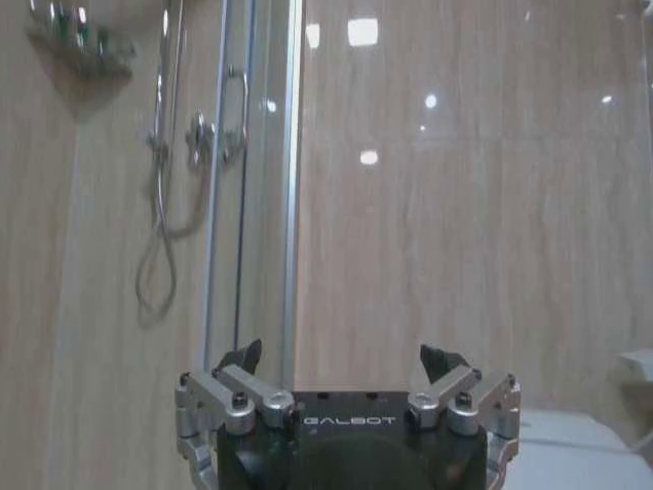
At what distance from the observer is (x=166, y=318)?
93.7 centimetres

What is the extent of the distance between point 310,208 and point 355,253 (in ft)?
0.546

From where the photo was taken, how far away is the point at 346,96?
3.349ft

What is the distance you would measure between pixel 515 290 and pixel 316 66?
29.90 inches

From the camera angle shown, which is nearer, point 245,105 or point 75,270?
point 245,105

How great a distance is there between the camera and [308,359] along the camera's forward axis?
0.920 metres

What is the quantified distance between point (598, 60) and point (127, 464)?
5.194 feet

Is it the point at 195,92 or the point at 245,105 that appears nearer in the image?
the point at 245,105

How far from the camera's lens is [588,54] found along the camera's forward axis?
0.948 m

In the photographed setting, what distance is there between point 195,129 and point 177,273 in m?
0.311

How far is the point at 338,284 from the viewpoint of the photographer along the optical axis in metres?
0.940

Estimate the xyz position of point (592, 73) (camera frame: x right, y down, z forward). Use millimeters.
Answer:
(758, -366, 939)

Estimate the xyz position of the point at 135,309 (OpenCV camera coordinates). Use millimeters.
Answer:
(-549, 139, 949)

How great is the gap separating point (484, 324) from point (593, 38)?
0.706 metres

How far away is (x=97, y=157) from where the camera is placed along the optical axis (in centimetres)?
99.2

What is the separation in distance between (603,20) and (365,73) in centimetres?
69.4

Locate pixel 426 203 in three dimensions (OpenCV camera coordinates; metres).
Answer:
(0.282, -0.087, 0.943)

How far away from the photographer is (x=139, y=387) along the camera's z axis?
3.053ft

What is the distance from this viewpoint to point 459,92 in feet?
3.221

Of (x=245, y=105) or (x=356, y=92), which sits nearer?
(x=245, y=105)

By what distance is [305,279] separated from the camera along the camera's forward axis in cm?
95.2
